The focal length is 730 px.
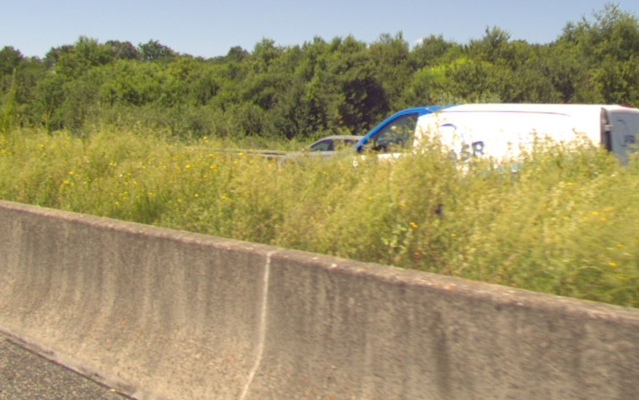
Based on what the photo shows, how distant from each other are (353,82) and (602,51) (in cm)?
2843

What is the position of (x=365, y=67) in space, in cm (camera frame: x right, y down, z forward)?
(503, -1379, 7641)

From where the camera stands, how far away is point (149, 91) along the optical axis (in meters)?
80.2

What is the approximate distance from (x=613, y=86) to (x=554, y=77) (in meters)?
4.11

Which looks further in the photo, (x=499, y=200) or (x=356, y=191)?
(x=356, y=191)

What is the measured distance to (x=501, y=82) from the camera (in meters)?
45.1

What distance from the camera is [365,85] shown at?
255 ft

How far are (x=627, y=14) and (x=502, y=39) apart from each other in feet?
62.7

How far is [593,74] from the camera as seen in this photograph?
2015 inches

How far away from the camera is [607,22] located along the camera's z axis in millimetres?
55965

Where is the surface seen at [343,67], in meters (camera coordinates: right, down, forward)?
(2.81, -14.03, 77.89)

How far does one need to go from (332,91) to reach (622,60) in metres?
31.9

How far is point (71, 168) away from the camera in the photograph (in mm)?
6809

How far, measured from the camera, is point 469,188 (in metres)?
3.98

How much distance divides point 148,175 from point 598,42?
57.1 metres

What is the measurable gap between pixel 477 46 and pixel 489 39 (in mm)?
1966

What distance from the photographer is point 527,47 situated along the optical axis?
249 feet

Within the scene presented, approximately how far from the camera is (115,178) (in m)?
6.88

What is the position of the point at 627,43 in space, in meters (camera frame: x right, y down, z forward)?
(25.29, -12.35, 56.81)
